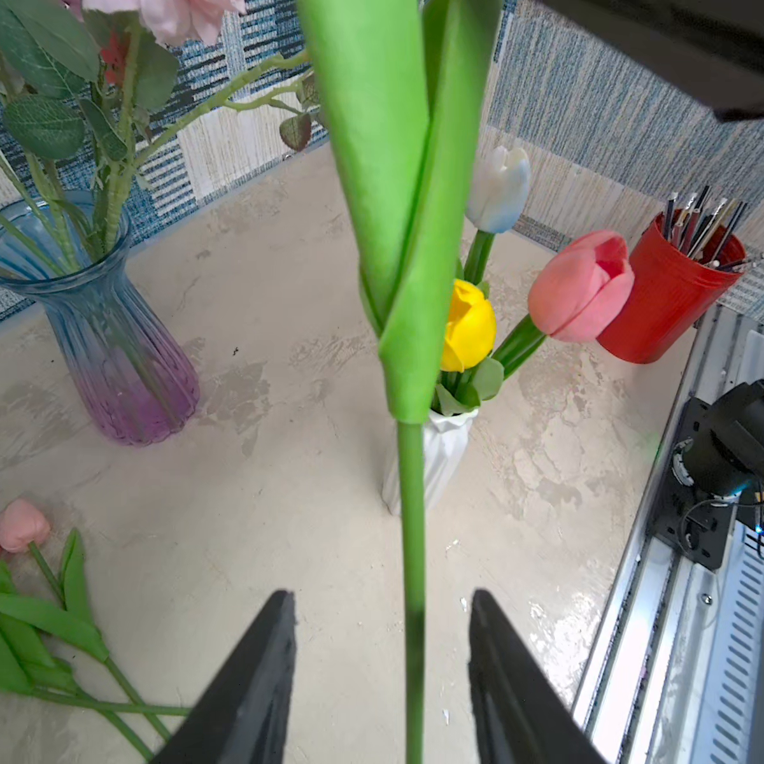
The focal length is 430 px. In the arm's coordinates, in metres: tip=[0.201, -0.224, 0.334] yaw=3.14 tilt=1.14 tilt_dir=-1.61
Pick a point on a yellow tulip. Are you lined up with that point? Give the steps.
Yellow tulip: pixel (471, 314)
Spot straight below the gripper: (386, 612)
Error right in the image ≈ 0.033 m
Error up in the image ≈ 0.095 m
Image right, in the arm's axes = (cos(yaw), sin(yaw)) = (cos(3.14), sin(3.14)) = (-1.000, 0.002)
Image up, in the arm's axes = (-sin(yaw), cos(yaw)) = (-0.002, -1.000)
Move = error right * image right + error up * image up = 0.033 * (-1.000, 0.002) + 0.095 * (-0.002, -1.000) = (-0.033, -0.095) m
Target = tip + move = (0.201, -0.224) + (-0.033, -0.095) = (0.168, -0.319) m
Length of the move = sqrt((-0.033)^2 + (-0.095)^2) = 0.101 m
Lined up (within 0.02 m)? 0.101 >= 0.02, so no
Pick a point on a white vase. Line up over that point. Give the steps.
White vase: pixel (445, 431)
Spot straight below the gripper: (386, 612)
Error right in the image ≈ 0.054 m
Error up in the image ≈ 0.138 m
Image right, in the arm's axes = (cos(yaw), sin(yaw)) = (cos(3.14), sin(3.14)) = (-1.000, 0.002)
Image up, in the arm's axes = (-sin(yaw), cos(yaw)) = (-0.002, -1.000)
Move = error right * image right + error up * image up = 0.054 * (-1.000, 0.002) + 0.138 * (-0.002, -1.000) = (-0.054, -0.138) m
Target = tip + move = (0.201, -0.224) + (-0.054, -0.138) = (0.147, -0.362) m
Length of the move = sqrt((-0.054)^2 + (-0.138)^2) = 0.148 m
Lined up before the move (within 0.02 m)? 0.148 >= 0.02, so no
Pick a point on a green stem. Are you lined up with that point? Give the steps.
Green stem: pixel (59, 698)
Spot straight below the gripper: (386, 612)
Error right in the image ≈ -0.223 m
Error up in the image ≈ 0.000 m
Image right, in the arm's axes = (cos(yaw), sin(yaw)) = (cos(3.14), sin(3.14)) = (-1.000, 0.002)
Image up, in the arm's axes = (-sin(yaw), cos(yaw)) = (-0.002, -1.000)
Move = error right * image right + error up * image up = -0.223 * (-1.000, 0.002) + 0.000 * (-0.002, -1.000) = (0.223, 0.000) m
Target = tip + move = (0.201, -0.224) + (0.223, 0.000) = (0.424, -0.224) m
Length of the move = sqrt(0.223^2 + 0.000^2) = 0.223 m
Lined up (within 0.02 m)? 0.223 >= 0.02, so no
